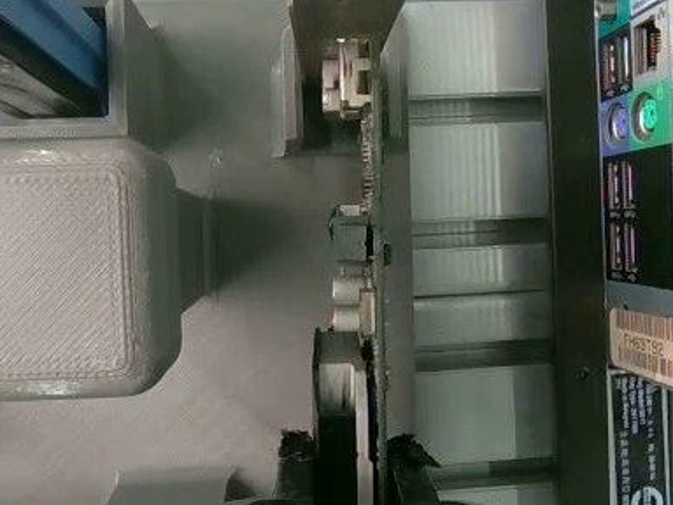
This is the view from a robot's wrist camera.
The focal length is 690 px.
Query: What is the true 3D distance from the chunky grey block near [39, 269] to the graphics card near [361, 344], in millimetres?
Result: 88 millimetres
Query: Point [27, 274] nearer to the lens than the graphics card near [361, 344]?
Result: yes
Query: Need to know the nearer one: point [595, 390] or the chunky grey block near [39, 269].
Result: the chunky grey block near [39, 269]
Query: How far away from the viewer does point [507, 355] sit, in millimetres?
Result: 228 millimetres
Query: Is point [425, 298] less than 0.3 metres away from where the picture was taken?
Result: yes
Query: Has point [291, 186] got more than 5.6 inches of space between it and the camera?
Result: yes
